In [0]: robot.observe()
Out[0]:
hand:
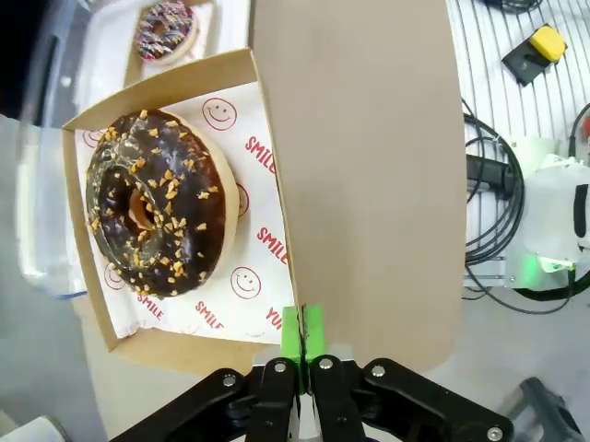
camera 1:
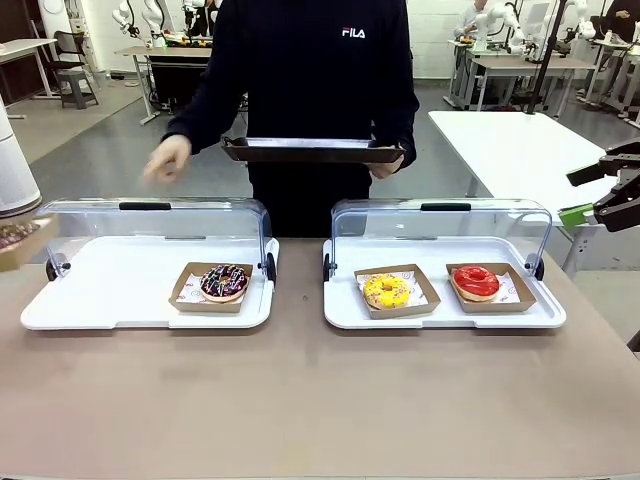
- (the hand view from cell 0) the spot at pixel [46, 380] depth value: 179.2 cm
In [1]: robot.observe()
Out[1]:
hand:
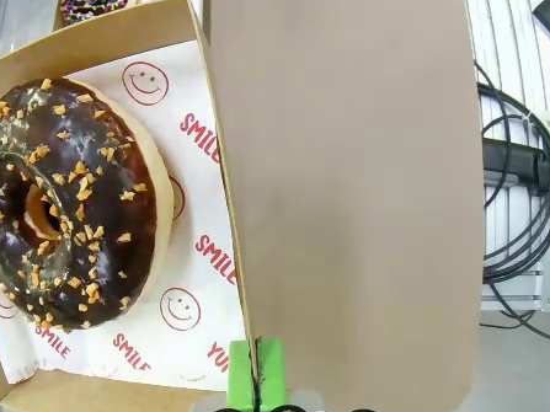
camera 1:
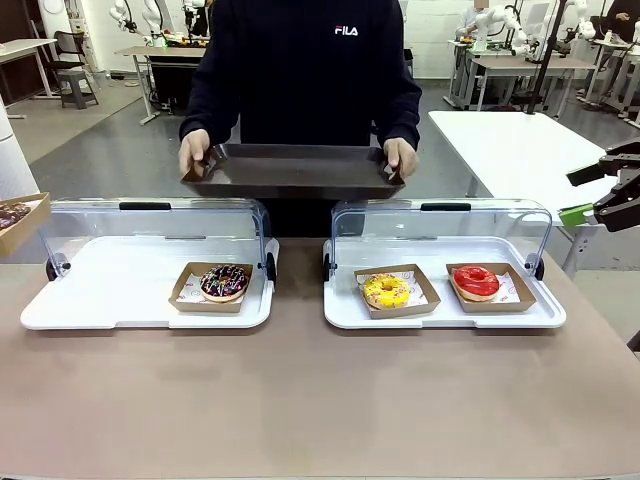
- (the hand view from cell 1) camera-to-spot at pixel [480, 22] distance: 49.6 cm
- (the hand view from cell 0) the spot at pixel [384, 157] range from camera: 35.5 cm
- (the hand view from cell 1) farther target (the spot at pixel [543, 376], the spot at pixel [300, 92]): the spot at pixel [543, 376]
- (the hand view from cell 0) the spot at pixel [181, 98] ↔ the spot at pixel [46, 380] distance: 269.6 cm
